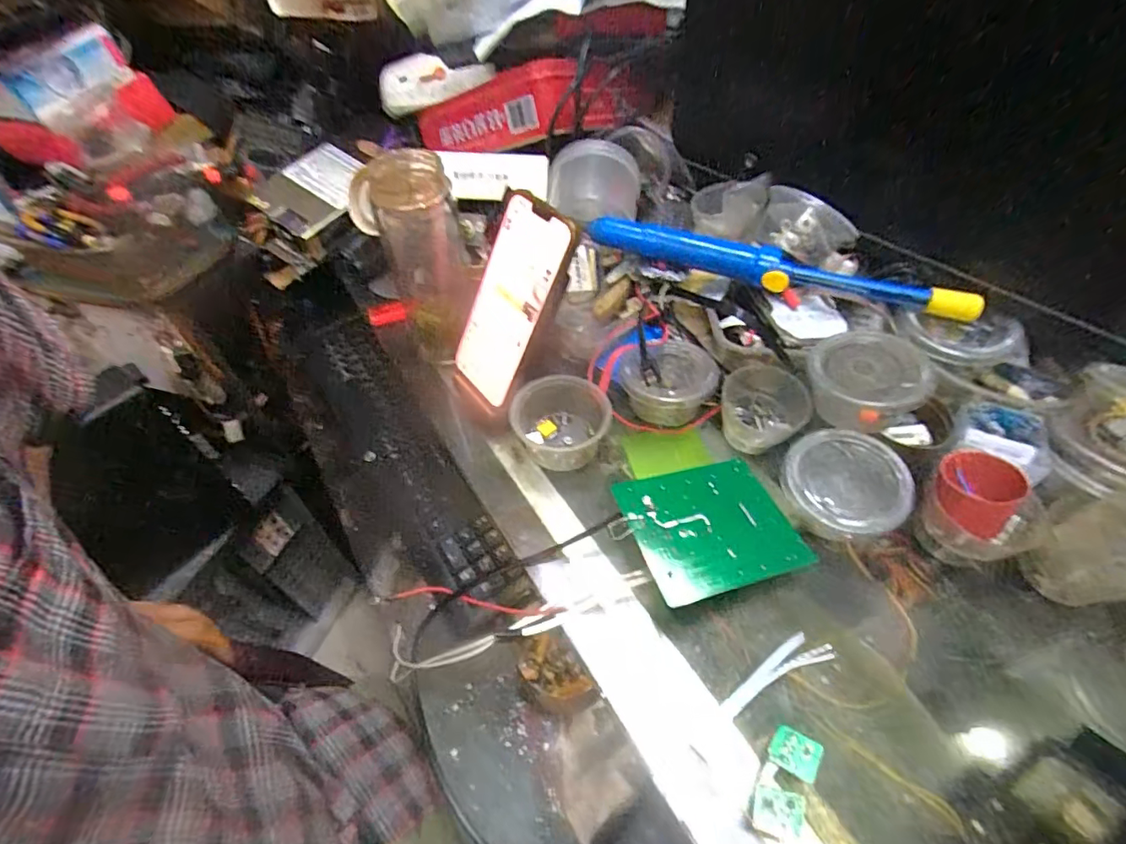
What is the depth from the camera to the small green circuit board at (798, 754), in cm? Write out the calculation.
Opposite edges: (770, 739), (820, 767)
Real size across the line of sight ~ 3.1 cm
Size in pixels = sqrt((820 - 770)**2 + (767 - 739)**2) = 57 px
Focal length ~ 520 px
Distance = focal length * real size / size in pixels = 520 * 3.1 / 57 = 28.3 cm
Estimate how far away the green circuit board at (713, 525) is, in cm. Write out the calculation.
Opposite edges: (612, 487), (815, 562)
Real size across the line of sight ~ 15.0 cm
Size in pixels = sqrt((815 - 612)**2 + (562 - 487)**2) = 216 px
Distance = focal length * real size / size in pixels = 520 * 15.0 / 216 = 36.1 cm
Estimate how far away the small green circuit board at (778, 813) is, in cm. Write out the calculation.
Opposite edges: (750, 813), (805, 813)
Real size across the line of sight ~ 2.8 cm
Size in pixels = 805 - 750 = 55 px
Distance = focal length * real size / size in pixels = 520 * 2.8 / 55 = 26.5 cm
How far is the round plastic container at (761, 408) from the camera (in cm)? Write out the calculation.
Opposite edges: (758, 361), (758, 455)
Real size across the line of sight ~ 7.4 cm
Size in pixels = 455 - 361 = 94 px
Distance = focal length * real size / size in pixels = 520 * 7.4 / 94 = 40.9 cm
